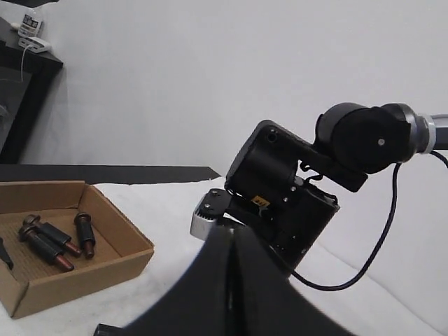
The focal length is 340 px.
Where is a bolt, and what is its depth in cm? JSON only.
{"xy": [59, 237], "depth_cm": 39.6}
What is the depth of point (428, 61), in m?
0.679
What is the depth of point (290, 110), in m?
0.845
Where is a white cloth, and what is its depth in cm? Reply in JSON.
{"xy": [369, 311], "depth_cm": 63.8}
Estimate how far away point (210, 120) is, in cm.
97.8
